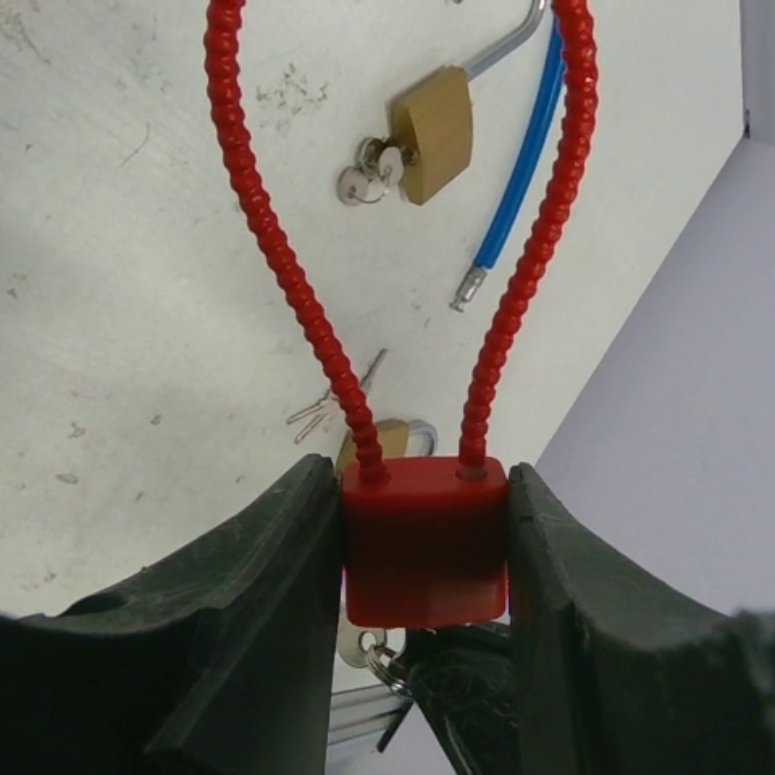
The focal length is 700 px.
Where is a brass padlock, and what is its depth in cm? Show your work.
Location: (433, 113)
Edge pixels: (428, 78), (438, 191)
Size in the image = √((438 - 428)² + (191 - 78)²) = 113 px
Real size ≈ 5.7 cm
Depth = focal length · real size / size in the image = 700 · 5.7 / 113 = 35.3 cm
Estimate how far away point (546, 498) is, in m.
0.118
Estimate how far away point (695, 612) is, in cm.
7.2
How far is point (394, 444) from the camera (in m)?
0.477
